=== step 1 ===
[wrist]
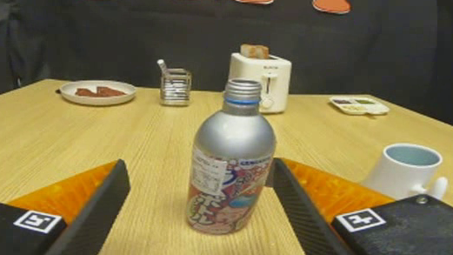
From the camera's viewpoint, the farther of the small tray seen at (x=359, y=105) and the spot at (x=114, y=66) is the spot at (x=114, y=66).
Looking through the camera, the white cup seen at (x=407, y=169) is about 241 mm away.
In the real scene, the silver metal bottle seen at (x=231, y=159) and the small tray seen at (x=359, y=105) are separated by 671 mm, point to point.
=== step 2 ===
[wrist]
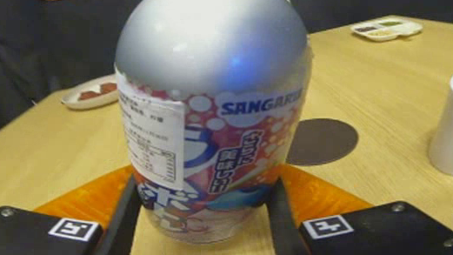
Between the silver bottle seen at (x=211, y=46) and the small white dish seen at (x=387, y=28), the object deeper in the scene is the small white dish.
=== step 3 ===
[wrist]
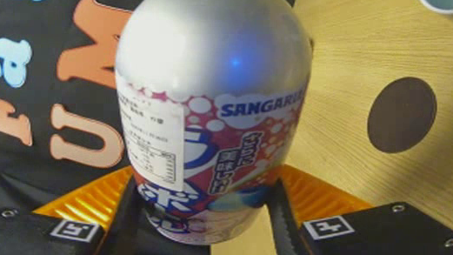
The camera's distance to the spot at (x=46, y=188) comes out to 905 mm.
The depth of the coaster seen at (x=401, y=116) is 225 mm.
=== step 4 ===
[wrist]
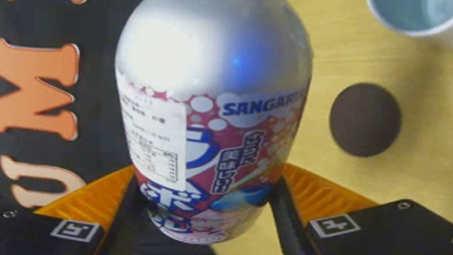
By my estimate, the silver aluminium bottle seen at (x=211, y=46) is 67 mm from the camera.
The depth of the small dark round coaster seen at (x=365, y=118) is 239 mm.
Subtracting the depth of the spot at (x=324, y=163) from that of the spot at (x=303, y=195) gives -181 mm.
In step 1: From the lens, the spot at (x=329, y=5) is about 832 mm away.
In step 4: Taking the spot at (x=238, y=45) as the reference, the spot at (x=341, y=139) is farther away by 200 mm.
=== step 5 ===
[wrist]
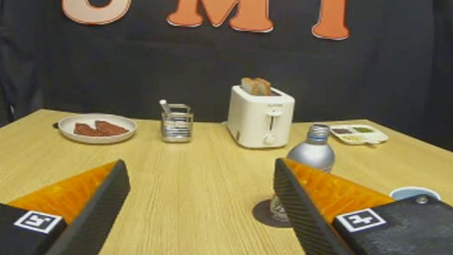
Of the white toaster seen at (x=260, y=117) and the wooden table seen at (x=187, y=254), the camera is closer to the wooden table.
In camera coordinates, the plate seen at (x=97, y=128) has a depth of 649 mm.
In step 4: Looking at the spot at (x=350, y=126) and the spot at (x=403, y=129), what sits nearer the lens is the spot at (x=403, y=129).
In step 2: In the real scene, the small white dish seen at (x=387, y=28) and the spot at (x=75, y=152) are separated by 644 mm, point to point.
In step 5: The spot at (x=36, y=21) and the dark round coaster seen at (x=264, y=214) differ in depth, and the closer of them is the dark round coaster seen at (x=264, y=214).
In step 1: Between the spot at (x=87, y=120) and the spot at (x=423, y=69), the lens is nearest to the spot at (x=87, y=120).
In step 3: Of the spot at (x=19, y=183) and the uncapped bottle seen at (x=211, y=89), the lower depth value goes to the uncapped bottle seen at (x=211, y=89).
